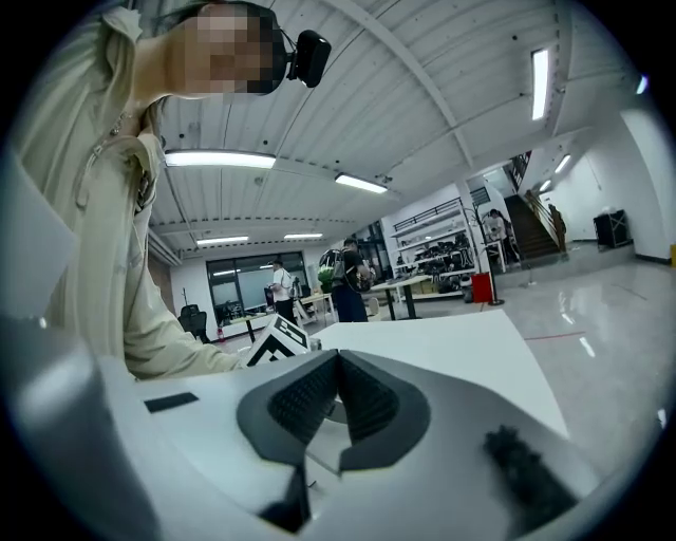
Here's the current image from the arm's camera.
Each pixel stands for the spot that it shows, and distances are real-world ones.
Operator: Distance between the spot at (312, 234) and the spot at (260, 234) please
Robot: 4.5 feet
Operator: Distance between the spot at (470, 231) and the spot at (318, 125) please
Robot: 10.4 feet
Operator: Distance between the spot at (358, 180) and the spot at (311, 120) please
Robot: 3.7 feet
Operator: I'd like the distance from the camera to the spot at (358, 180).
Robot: 7.7 feet
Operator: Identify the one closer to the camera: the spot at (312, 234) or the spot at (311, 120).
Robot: The spot at (311, 120)
